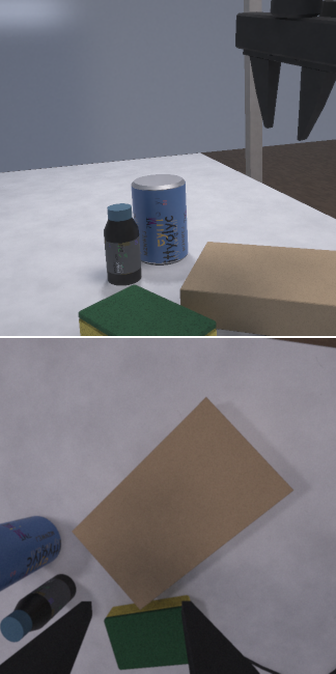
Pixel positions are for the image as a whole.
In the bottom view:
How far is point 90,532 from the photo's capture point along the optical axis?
259 millimetres

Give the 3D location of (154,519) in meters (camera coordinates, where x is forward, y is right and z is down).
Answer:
(0.246, -0.017, 0.016)

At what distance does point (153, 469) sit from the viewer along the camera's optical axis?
9.42 inches

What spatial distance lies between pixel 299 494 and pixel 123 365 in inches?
10.20

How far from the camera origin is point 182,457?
23.4 cm

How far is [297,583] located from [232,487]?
15.0 centimetres

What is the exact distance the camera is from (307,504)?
261mm

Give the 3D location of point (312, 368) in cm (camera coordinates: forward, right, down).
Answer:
(24.4, 15.2, -14.6)

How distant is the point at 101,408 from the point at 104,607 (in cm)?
27.8

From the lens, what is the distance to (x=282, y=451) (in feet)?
0.845

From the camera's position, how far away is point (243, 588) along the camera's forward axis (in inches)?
11.17

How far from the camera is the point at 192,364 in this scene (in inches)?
10.15

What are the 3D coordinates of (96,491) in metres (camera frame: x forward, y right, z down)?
(0.293, -0.099, -0.020)

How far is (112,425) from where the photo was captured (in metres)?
0.279

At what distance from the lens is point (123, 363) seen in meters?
0.267
